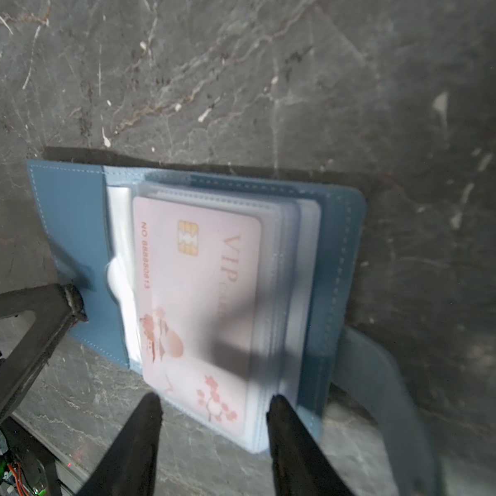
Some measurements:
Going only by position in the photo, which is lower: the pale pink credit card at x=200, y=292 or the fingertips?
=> the fingertips
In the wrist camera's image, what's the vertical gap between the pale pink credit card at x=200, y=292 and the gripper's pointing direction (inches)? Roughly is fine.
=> up 1 in
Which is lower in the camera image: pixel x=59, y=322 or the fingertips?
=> the fingertips
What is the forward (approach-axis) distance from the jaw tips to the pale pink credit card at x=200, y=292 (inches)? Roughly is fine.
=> 1 in
